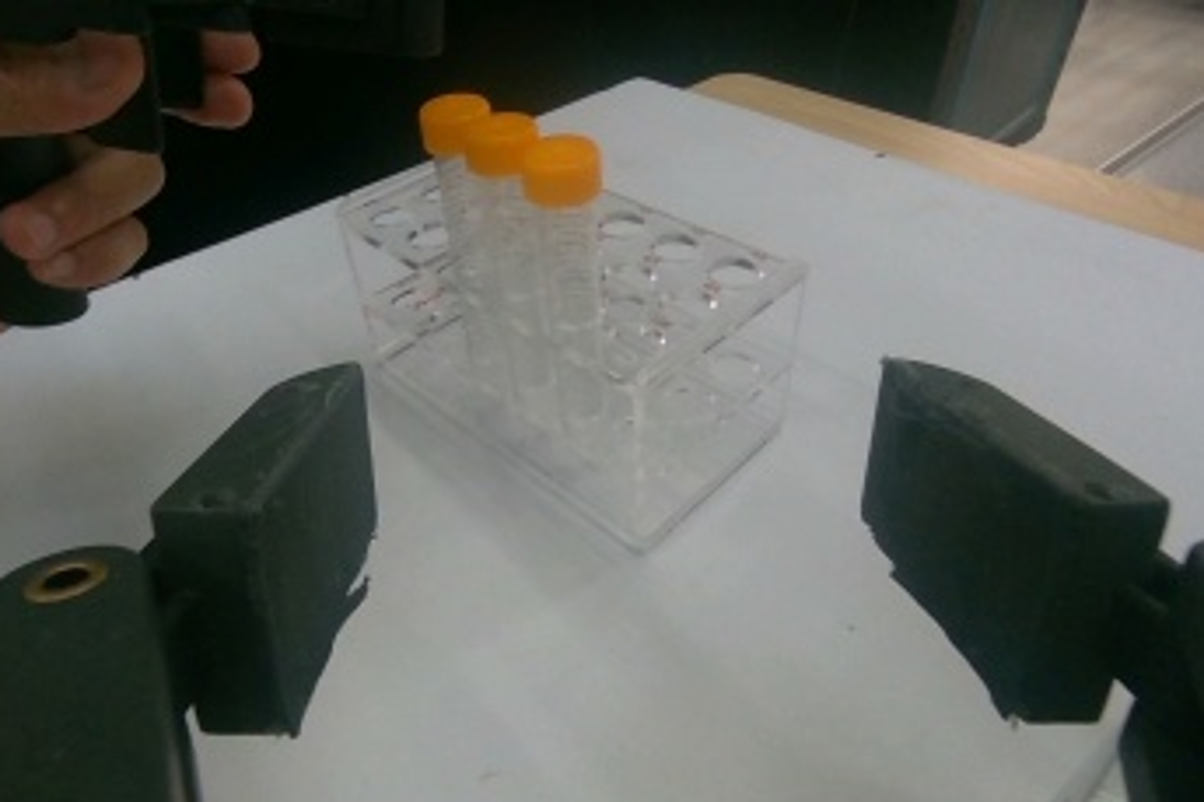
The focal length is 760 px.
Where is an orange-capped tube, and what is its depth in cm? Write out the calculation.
Position in the image: (502, 134)
Opposite edges: (467, 145), (530, 145)
Apparent span = 530 - 467 = 63 px
Real span ~ 1.8 cm
Depth = focal length * real span / apparent span = 760 * 1.8 / 63 = 21.7 cm
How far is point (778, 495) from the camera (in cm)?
26.5
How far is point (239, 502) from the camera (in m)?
0.069
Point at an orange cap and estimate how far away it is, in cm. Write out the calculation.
Position in the image: (565, 162)
Opposite edges: (523, 169), (600, 169)
Apparent span = 600 - 523 = 77 px
Real span ~ 1.9 cm
Depth = focal length * real span / apparent span = 760 * 1.9 / 77 = 18.8 cm
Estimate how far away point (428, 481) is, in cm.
28.0
